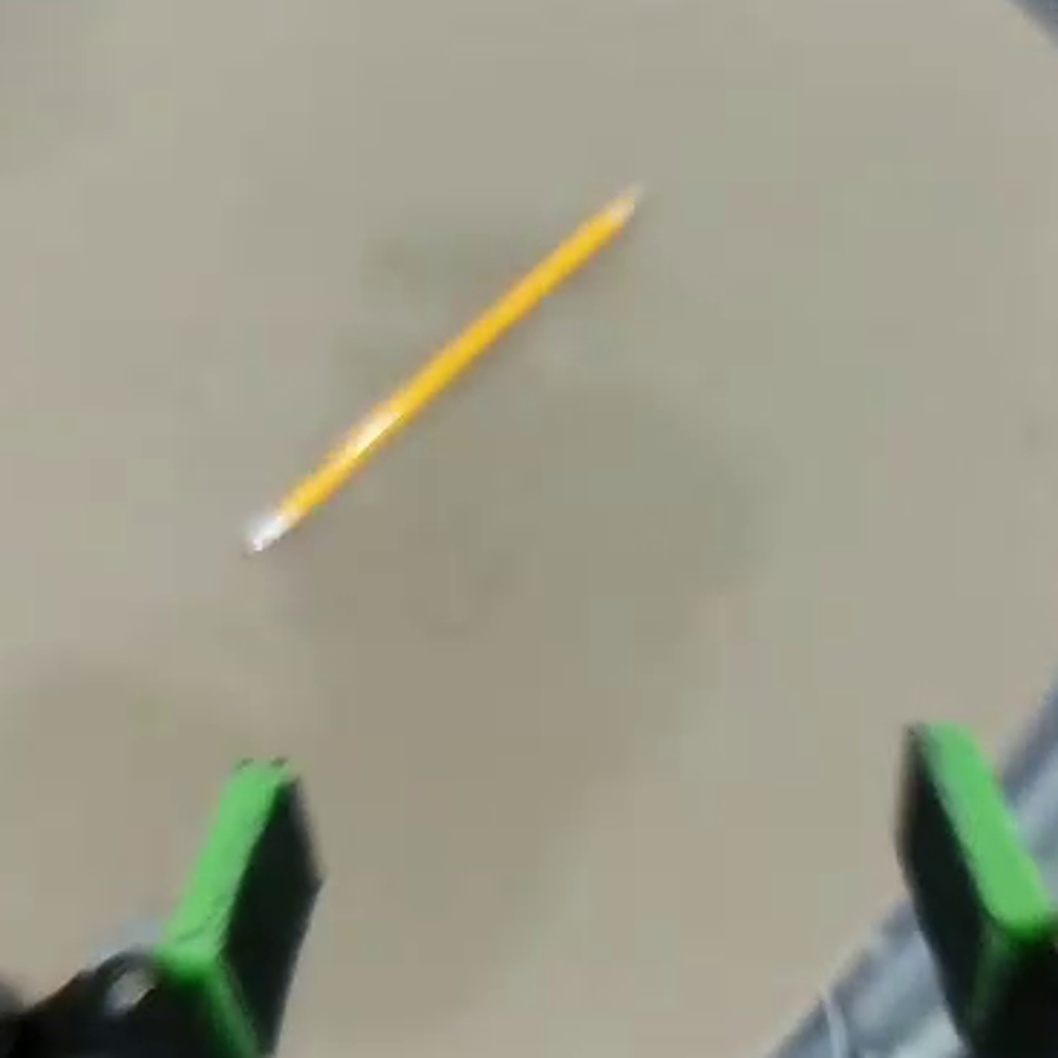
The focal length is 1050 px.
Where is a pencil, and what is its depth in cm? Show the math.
Pixel: (448, 370)
Opposite edges: (249, 546), (638, 194)
Apparent size = √((638 - 249)² + (546 - 194)²) = 525 px
Physical size ≈ 17.8 cm
Distance = focal length · physical size / apparent size = 1050 · 17.8 / 525 = 35.6 cm
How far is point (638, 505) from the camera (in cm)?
36.4
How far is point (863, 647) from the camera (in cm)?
39.2
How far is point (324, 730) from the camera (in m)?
0.357
